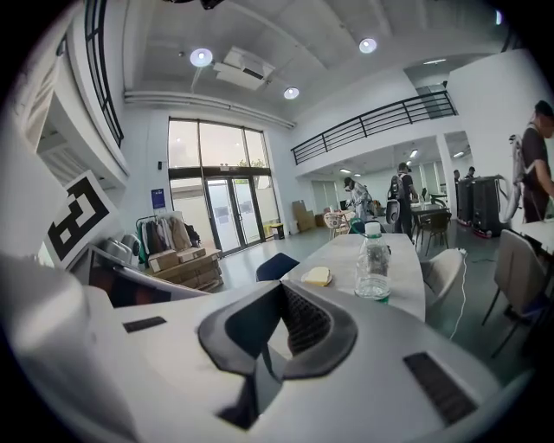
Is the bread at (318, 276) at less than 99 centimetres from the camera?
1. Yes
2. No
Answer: 1
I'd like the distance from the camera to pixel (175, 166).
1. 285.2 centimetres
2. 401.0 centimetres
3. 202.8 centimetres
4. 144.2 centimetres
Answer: 1
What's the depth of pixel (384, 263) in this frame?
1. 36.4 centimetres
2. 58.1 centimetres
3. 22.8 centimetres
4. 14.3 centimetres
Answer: 3
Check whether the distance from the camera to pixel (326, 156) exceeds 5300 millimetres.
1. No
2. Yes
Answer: 1
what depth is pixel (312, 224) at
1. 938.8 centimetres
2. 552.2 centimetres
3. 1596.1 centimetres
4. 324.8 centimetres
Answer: 2
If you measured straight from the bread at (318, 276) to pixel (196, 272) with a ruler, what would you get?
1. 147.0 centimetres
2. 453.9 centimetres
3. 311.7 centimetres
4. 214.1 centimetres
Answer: 4
